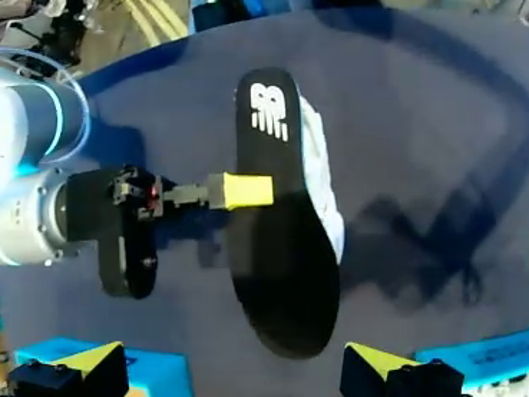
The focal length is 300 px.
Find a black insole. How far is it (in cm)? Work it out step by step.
Position in the image: (281, 251)
Opposite edges: (227, 226), (313, 206)
Size in pixels = √((313 - 227)² + (226 - 206)²) = 88 px
Real size ≈ 7.1 cm
Distance = focal length × real size / size in pixels = 300 × 7.1 / 88 = 24.2 cm
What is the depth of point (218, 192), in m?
0.23
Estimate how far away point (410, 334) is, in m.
0.42
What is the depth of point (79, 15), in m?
1.50
